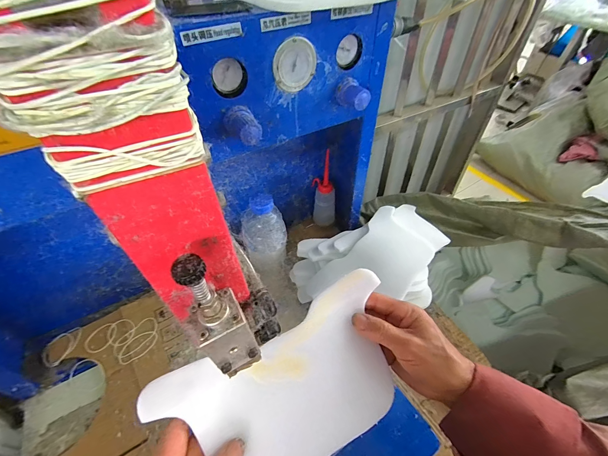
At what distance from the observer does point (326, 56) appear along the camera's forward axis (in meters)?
0.360

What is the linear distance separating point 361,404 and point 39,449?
0.487 meters

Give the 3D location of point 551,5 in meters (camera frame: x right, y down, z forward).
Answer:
(1.527, -1.377, 1.780)

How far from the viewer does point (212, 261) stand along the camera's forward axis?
0.201 metres

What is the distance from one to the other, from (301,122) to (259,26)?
0.127m

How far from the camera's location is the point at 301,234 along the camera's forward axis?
0.676 meters

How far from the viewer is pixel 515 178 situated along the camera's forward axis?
1.672 metres

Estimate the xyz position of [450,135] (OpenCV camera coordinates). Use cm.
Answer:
(43.5, -27.6, 85.8)

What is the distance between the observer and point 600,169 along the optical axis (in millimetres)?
1443

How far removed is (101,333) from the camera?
20.81 inches

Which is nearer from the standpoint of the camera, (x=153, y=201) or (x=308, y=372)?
(x=153, y=201)

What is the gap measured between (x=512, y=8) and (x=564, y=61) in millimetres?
1808

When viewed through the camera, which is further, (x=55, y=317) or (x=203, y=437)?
(x=55, y=317)

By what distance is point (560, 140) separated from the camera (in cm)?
154.3

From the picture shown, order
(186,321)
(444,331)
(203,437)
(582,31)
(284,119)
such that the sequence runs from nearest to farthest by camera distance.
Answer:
(186,321) → (203,437) → (284,119) → (444,331) → (582,31)

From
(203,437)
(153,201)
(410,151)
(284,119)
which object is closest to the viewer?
(153,201)

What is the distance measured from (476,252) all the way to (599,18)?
6.141 feet

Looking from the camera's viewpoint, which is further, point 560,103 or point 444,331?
point 560,103

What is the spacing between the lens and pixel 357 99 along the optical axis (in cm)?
38.1

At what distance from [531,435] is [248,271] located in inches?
11.34

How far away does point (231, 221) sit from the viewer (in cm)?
58.2

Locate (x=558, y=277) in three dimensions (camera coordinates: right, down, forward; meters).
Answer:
(0.672, 0.129, 0.760)

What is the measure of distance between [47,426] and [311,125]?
0.609 metres
